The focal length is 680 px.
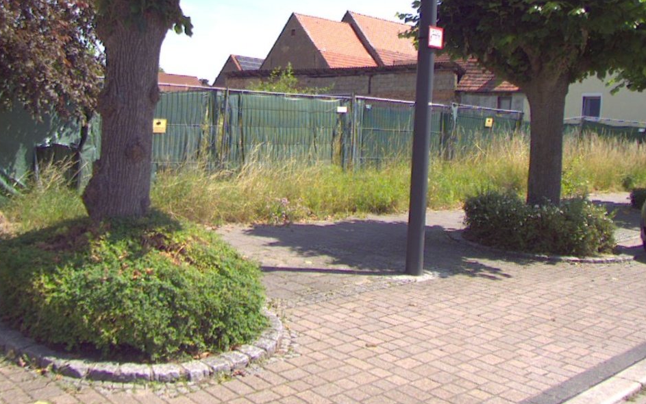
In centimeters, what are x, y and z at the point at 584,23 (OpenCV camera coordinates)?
(300, -202, 838)

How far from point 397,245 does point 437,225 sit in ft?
7.37

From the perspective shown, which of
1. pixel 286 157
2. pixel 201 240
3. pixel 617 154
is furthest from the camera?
pixel 617 154

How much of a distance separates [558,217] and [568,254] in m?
0.43

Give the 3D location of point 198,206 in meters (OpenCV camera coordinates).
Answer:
(-1.71, 0.06, 9.23)

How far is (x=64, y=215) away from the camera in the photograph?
4.95 m

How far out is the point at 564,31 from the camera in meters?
8.82

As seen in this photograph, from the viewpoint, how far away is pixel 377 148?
583 inches

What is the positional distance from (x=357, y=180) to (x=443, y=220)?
149cm

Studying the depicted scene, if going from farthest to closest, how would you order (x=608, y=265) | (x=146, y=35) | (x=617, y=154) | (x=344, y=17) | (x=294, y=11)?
(x=344, y=17) > (x=294, y=11) > (x=617, y=154) > (x=608, y=265) > (x=146, y=35)

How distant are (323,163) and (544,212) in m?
4.39

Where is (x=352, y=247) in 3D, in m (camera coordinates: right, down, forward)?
(0.33, 0.51, 8.33)

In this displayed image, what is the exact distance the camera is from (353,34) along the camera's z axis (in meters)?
58.6

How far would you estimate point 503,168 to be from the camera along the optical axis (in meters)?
16.2

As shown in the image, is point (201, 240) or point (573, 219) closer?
point (201, 240)

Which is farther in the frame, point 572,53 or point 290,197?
point 290,197

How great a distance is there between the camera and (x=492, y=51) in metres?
9.53

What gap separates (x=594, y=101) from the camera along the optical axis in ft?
107

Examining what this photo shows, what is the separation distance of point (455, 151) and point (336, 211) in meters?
6.56

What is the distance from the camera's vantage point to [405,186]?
40.9 ft

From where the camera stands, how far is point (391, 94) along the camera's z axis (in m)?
39.4

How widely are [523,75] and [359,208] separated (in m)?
3.32
